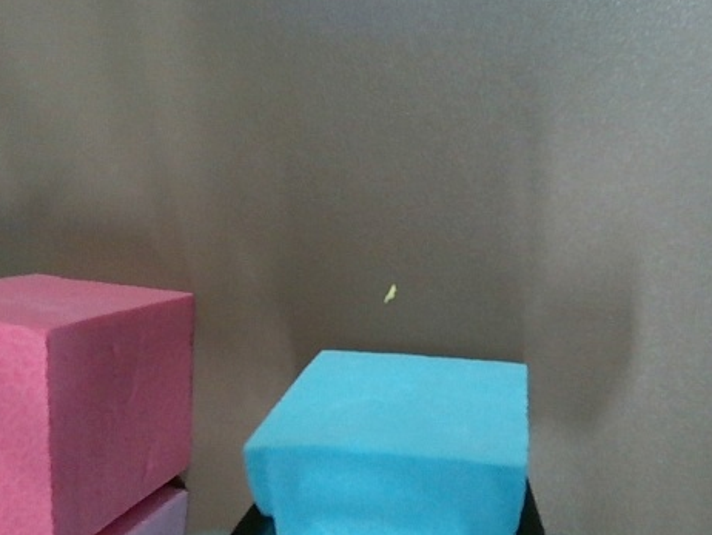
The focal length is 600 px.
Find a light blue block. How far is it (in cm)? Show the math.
Location: (387, 461)
Endpoints: (259, 506), (521, 506)
Size in the image = 521 - 259 = 262 px
Physical size ≈ 5.8 cm
Depth = focal length * physical size / size in the image = 600 * 5.8 / 262 = 13.3 cm
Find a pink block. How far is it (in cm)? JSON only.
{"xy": [65, 375], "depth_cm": 14.1}
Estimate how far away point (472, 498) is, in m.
0.121
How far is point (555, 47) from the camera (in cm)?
16.2
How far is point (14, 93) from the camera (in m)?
0.191
